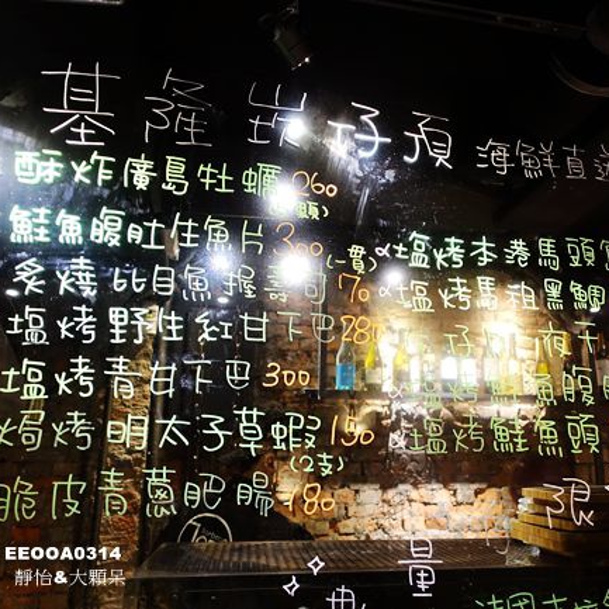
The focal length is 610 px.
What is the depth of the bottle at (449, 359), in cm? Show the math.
Edge pixels: (449, 336), (449, 389)
Physical span ≈ 26.4 cm
Apparent span = 389 - 336 = 53 px
Distance from the camera = focal length * physical span / apparent span = 610 * 26.4 / 53 = 303.8 cm
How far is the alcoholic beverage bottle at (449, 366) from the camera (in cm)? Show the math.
Edge pixels: (449, 337), (449, 388)
Physical span ≈ 25.7 cm
Apparent span = 388 - 337 = 51 px
Distance from the camera = focal length * physical span / apparent span = 610 * 25.7 / 51 = 307.4 cm
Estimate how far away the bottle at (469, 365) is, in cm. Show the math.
Edge pixels: (469, 348), (474, 387)
Physical span ≈ 19.9 cm
Apparent span = sqrt((474 - 469)^2 + (387 - 348)^2) = 39 px
Distance from the camera = focal length * physical span / apparent span = 610 * 19.9 / 39 = 311.3 cm
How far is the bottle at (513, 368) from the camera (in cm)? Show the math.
Edge pixels: (514, 333), (513, 396)
Physical span ≈ 31.6 cm
Apparent span = sqrt((514 - 513)^2 + (396 - 333)^2) = 63 px
Distance from the camera = focal length * physical span / apparent span = 610 * 31.6 / 63 = 306.0 cm
